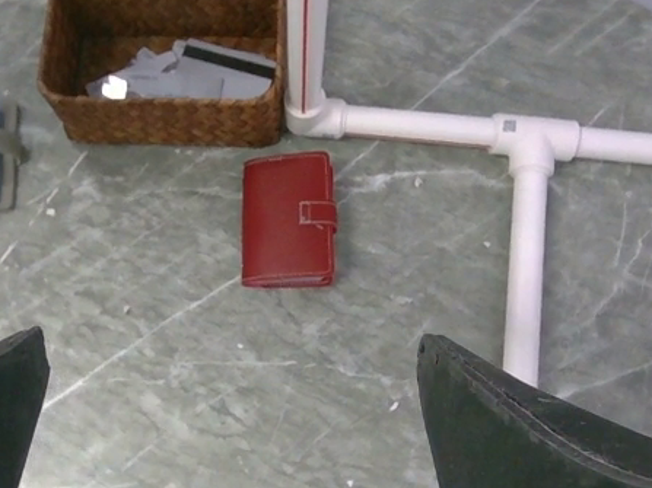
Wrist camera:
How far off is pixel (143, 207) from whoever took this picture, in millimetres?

about 532 millimetres

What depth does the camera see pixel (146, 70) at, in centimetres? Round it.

about 56 centimetres

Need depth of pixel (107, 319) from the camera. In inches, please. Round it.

about 20 inches

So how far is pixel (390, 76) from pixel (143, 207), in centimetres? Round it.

about 25 centimetres

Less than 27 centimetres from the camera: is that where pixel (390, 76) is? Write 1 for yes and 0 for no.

0

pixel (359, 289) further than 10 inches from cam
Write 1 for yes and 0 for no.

1

